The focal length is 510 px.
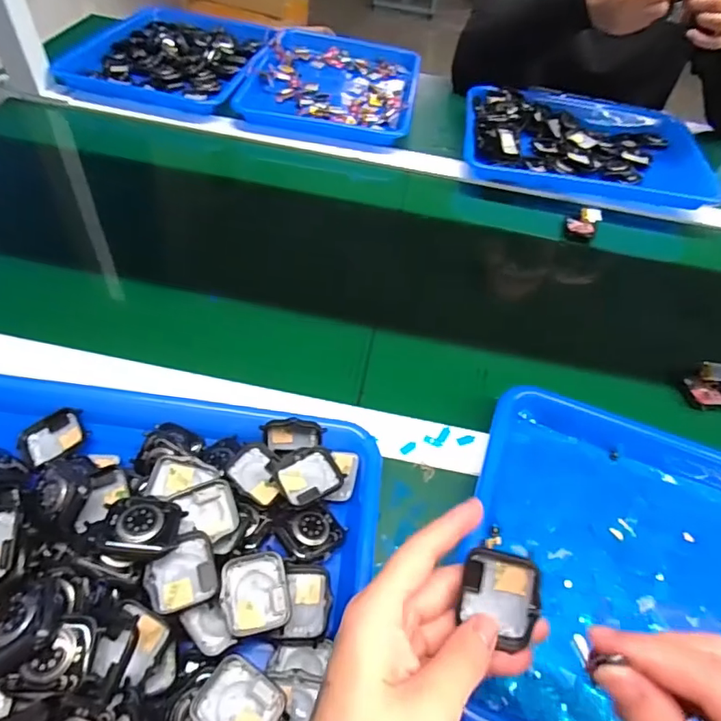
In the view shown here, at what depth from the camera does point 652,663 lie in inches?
7.90

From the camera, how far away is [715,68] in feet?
2.615

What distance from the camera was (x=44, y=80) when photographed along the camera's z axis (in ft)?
2.215

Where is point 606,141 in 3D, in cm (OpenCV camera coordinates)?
(34.1, -30.4, 70.9)

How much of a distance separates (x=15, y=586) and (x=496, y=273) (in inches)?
38.29

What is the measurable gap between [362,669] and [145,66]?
824mm

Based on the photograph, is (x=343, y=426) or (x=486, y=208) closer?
(x=343, y=426)

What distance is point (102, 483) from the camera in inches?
13.13

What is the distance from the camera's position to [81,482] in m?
0.321

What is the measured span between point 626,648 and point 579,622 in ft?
0.456

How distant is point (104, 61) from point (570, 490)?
832 mm

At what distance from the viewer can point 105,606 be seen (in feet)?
0.953

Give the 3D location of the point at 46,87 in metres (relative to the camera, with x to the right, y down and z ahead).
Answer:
(-0.417, -0.363, 0.679)

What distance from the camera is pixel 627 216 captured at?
26.65 inches

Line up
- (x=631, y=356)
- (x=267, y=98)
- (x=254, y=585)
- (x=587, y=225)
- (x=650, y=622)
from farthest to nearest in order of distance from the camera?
(x=631, y=356), (x=267, y=98), (x=587, y=225), (x=650, y=622), (x=254, y=585)

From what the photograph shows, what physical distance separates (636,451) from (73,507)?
1.369 ft

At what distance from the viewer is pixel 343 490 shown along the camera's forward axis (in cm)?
36.5

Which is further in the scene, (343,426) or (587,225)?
(587,225)

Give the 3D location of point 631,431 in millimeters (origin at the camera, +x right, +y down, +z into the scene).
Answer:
(225, 59, 425)

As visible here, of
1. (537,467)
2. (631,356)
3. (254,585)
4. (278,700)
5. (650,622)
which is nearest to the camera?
(278,700)

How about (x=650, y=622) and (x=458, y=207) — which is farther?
(x=458, y=207)

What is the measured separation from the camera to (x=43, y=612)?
0.263 meters

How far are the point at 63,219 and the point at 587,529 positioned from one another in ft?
2.697
